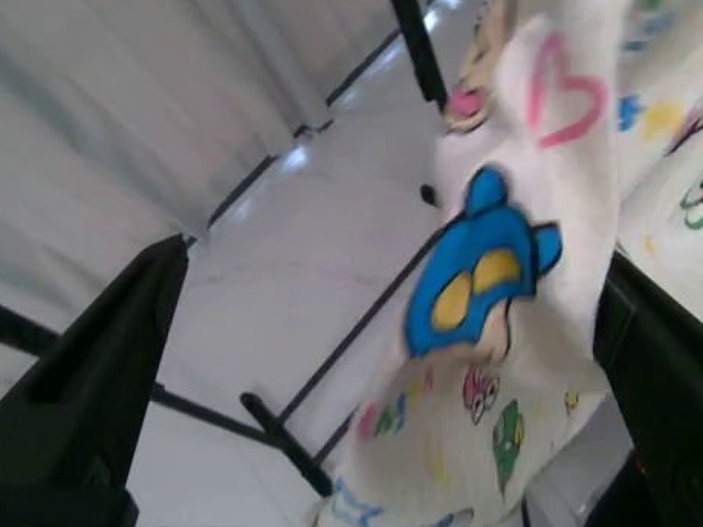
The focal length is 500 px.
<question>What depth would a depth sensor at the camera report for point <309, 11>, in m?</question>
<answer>1.48 metres</answer>
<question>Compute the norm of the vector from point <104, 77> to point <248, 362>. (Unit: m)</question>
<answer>0.82 metres</answer>
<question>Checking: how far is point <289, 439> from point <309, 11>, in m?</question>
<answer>1.21 metres</answer>
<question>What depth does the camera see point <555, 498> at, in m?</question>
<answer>0.70 metres</answer>
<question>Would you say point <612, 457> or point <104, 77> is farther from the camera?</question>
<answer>point <104, 77></answer>
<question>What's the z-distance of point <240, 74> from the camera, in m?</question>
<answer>1.42 metres</answer>
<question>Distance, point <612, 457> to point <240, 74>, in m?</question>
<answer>1.28 metres</answer>
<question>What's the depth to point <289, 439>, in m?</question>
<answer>1.15 metres</answer>
